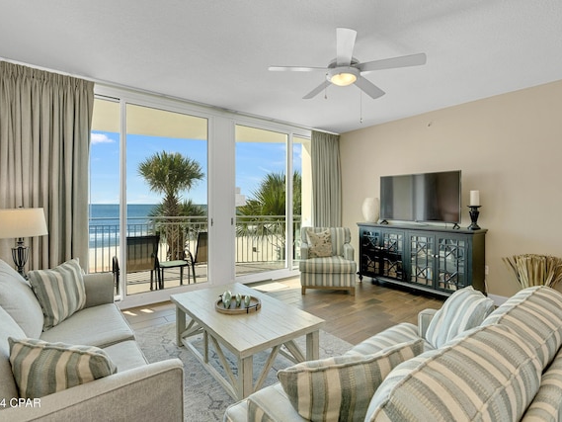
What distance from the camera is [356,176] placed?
5343 mm

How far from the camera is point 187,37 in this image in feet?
7.78

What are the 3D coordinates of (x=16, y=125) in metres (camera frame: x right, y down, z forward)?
(-2.46, -0.80, 2.80)

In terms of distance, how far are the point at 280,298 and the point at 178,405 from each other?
2.78 m

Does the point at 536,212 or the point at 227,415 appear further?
the point at 536,212

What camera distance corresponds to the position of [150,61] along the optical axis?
2.79 metres

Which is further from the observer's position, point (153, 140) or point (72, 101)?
point (153, 140)

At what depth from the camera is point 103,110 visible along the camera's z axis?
160 inches

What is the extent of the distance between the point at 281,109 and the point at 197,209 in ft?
6.14

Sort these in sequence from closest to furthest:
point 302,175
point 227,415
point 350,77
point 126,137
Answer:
point 227,415 < point 350,77 < point 126,137 < point 302,175

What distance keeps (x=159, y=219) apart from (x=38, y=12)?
261cm

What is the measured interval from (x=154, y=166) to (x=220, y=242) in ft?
4.56

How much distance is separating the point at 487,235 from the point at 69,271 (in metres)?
4.44

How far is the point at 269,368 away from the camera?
189 centimetres

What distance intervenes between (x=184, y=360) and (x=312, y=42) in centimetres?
273

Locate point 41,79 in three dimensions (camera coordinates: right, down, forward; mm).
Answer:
(-2326, -1279, 2928)

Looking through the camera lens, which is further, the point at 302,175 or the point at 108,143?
the point at 302,175

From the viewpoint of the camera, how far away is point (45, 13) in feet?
6.91

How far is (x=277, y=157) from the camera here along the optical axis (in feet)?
17.0

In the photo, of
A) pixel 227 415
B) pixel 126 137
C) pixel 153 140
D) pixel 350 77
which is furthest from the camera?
pixel 153 140

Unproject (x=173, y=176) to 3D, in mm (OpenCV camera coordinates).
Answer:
(-1522, -489, 4220)

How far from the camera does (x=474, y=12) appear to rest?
2007 millimetres

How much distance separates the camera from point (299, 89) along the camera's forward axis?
3.40m
